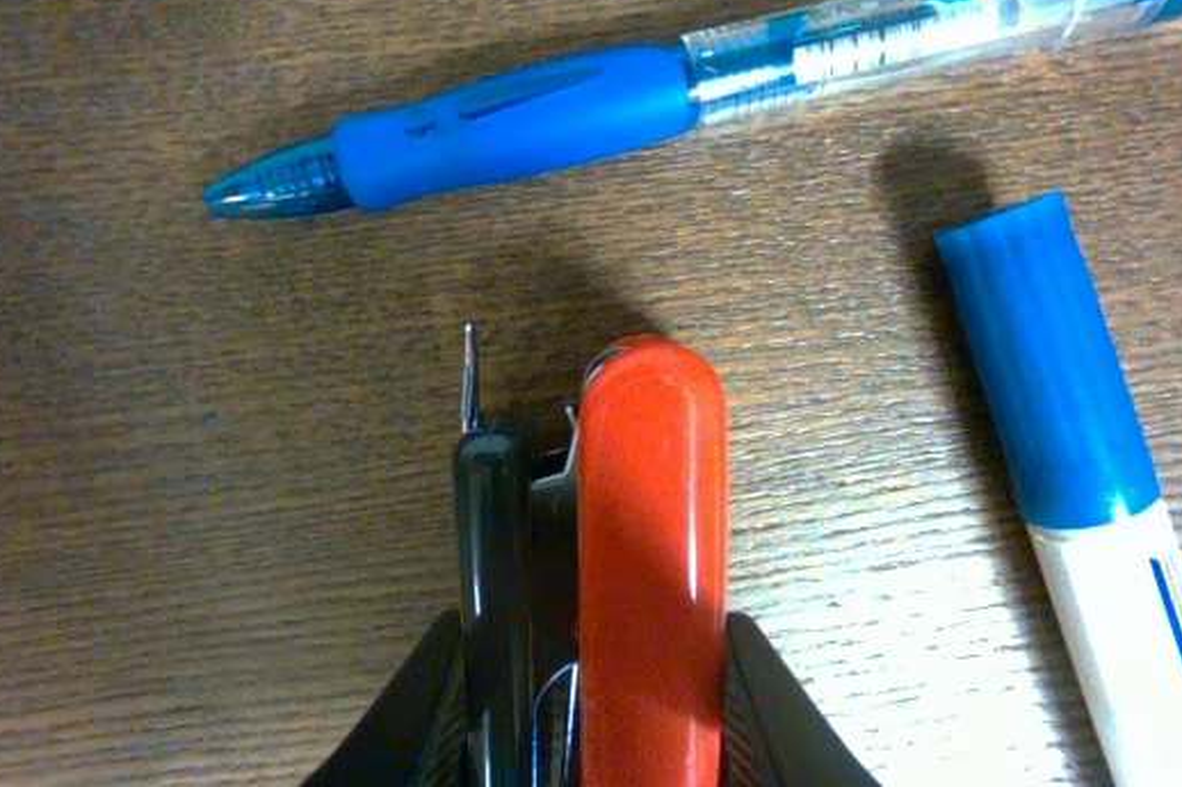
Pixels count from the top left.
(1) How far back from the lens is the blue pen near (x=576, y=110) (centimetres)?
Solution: 8.3 cm
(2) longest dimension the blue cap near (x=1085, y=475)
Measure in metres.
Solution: 0.038 m
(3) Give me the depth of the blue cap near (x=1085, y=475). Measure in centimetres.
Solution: 8.6 cm
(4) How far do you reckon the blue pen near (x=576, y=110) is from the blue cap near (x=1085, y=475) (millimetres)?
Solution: 72 mm
